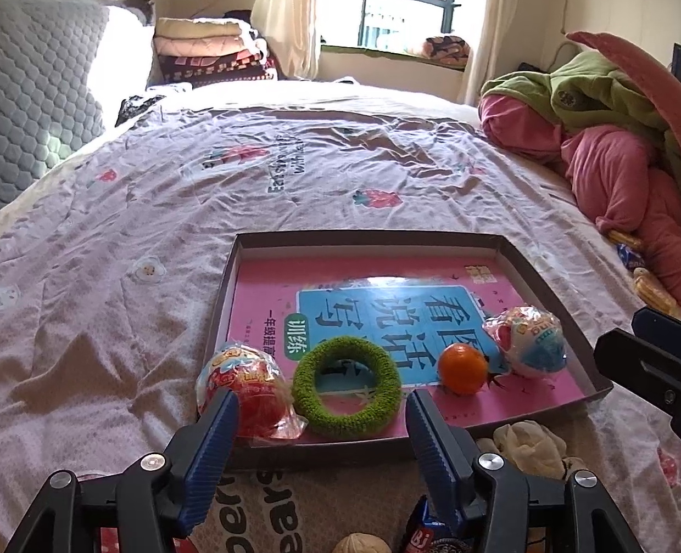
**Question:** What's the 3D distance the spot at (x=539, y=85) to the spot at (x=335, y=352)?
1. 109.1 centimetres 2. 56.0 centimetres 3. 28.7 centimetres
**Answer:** 1

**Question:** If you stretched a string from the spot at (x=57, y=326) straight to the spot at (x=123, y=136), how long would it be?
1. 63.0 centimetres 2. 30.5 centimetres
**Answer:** 1

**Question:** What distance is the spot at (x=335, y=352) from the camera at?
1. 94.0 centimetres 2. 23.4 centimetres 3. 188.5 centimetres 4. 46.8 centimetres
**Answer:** 2

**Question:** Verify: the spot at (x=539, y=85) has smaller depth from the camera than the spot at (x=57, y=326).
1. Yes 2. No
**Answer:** 2

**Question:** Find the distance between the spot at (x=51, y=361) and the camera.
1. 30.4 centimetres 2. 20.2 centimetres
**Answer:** 2

